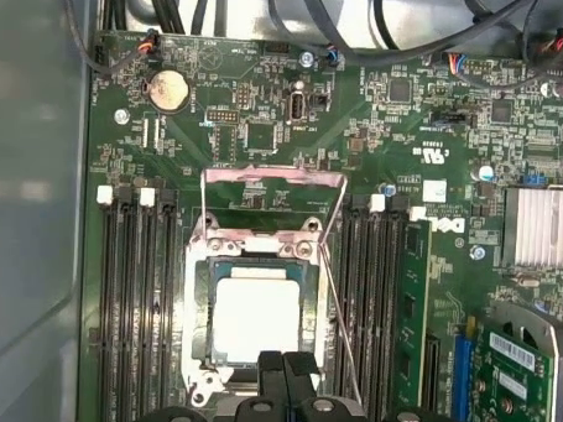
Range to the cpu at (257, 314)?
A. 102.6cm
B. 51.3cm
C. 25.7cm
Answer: C
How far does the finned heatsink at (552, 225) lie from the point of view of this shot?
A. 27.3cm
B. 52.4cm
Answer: A
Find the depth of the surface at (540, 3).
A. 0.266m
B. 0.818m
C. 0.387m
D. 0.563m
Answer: A
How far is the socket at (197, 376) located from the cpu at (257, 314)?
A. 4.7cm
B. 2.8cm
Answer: A
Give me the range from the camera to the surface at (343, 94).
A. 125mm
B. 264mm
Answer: B
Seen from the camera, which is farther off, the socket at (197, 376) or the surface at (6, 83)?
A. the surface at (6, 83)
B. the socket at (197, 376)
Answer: B
